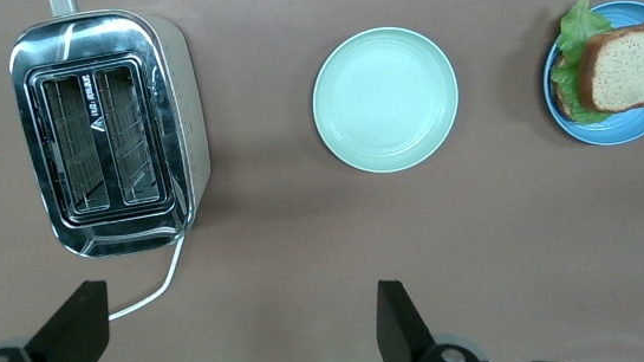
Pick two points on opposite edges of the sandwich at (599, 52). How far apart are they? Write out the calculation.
Real span ≈ 14.7 cm
Edges: (599, 13), (599, 122)
Span in the image = 122 - 13 = 109 px
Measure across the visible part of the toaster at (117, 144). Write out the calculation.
Real span ≈ 24.2 cm
Edges: (88, 12), (141, 249)
Span in the image = √((141 - 88)² + (249 - 12)²) = 243 px
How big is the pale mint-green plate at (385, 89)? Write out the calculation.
Real span ≈ 19.8 cm
Edges: (385, 27), (385, 172)
Span in the image = 172 - 27 = 145 px
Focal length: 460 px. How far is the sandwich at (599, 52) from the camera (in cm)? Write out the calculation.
Distance from the camera = focal length · real span / span in the image = 460 · 14.7 / 109 = 62.0 cm
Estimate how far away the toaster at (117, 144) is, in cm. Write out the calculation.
Distance from the camera = focal length · real span / span in the image = 460 · 24.2 / 243 = 45.8 cm
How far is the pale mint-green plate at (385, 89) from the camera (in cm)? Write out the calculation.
Distance from the camera = focal length · real span / span in the image = 460 · 19.8 / 145 = 62.8 cm
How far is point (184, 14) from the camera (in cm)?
61.2
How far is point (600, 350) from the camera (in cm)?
72.2
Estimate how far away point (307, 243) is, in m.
0.675
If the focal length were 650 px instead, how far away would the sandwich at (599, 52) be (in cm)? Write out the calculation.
Distance from the camera = focal length · real span / span in the image = 650 · 14.7 / 109 = 87.7 cm
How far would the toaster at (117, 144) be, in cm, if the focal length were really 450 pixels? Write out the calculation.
Distance from the camera = focal length · real span / span in the image = 450 · 24.2 / 243 = 44.8 cm
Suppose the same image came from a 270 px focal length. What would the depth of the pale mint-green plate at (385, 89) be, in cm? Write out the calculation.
Distance from the camera = focal length · real span / span in the image = 270 · 19.8 / 145 = 36.9 cm
